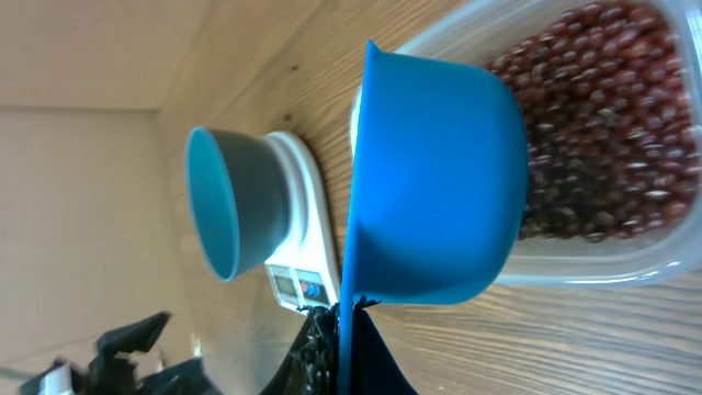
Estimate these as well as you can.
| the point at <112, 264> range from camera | 98.2 centimetres |
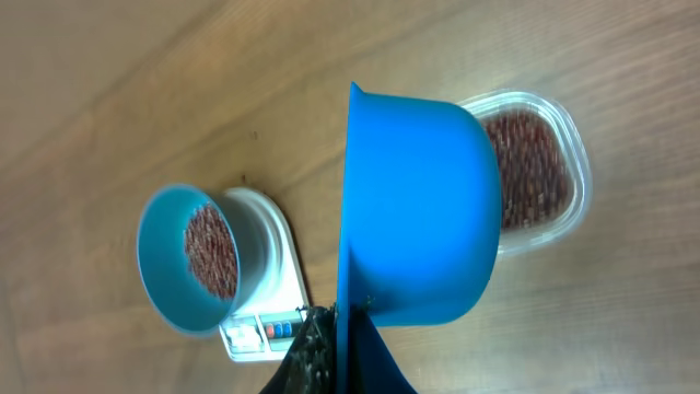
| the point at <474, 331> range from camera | 35.0 centimetres |
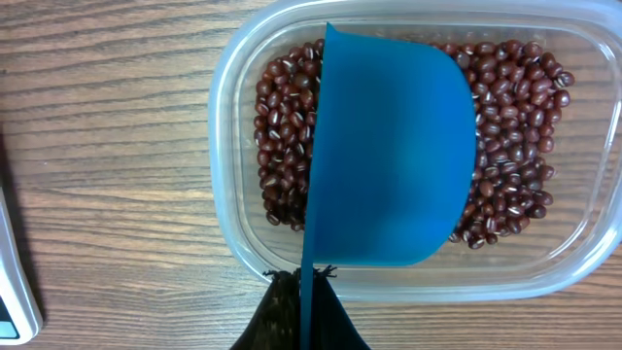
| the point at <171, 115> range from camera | 18.1 centimetres |
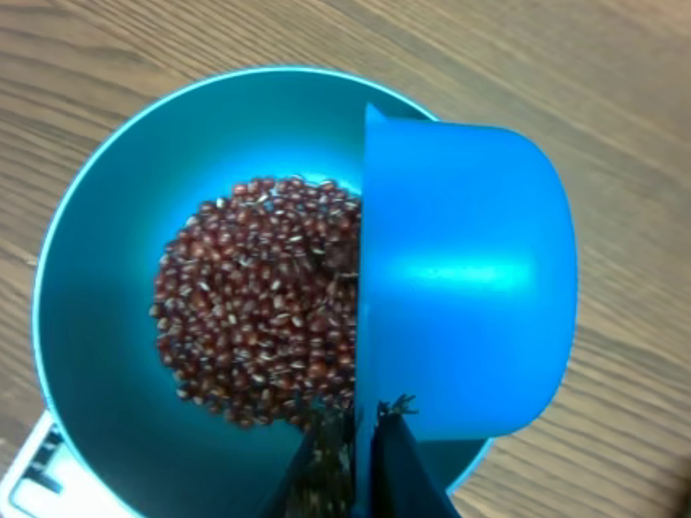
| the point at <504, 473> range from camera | 28.0 centimetres |
